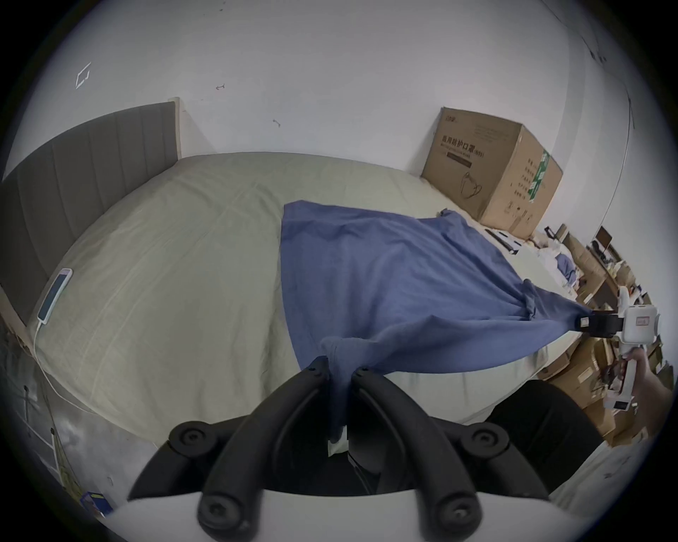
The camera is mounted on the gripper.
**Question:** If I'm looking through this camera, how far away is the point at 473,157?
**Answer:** 71.4cm

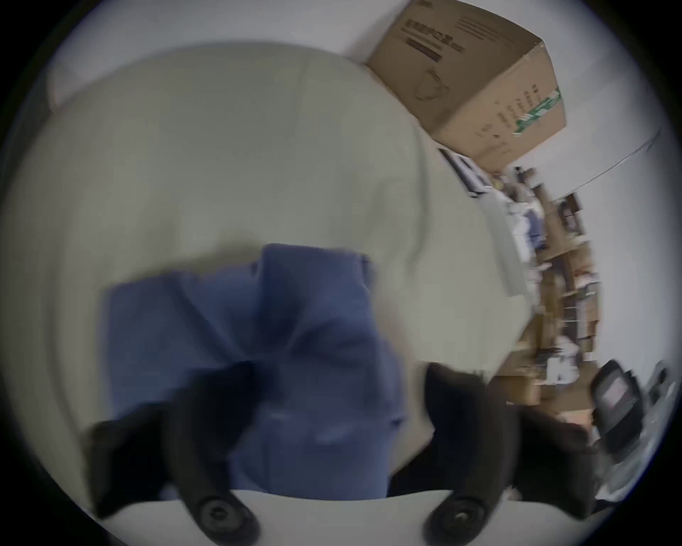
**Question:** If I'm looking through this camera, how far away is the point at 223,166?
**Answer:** 17.1cm

